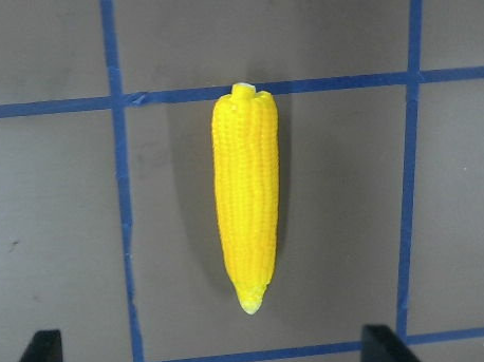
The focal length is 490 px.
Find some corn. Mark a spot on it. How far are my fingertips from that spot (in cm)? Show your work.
Where the fingertips would meet: pixel (208, 338), depth ≈ 16.0 cm
Corn: pixel (244, 113), depth ≈ 34.3 cm
Ahead = object depth − fingertip depth = 34.3 − 16.0 = 18.3 cm
Right of the fingertips ≈ 3.9 cm
Down from the fingertips ≈ -9.2 cm
Straight-line distance = √(ahead² + right² + down²) = √(18.3² + 3.9² + (-9.2)²) = 20.9 cm
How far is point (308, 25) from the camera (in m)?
0.377
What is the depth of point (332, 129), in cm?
39.6
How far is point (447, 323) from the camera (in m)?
0.444
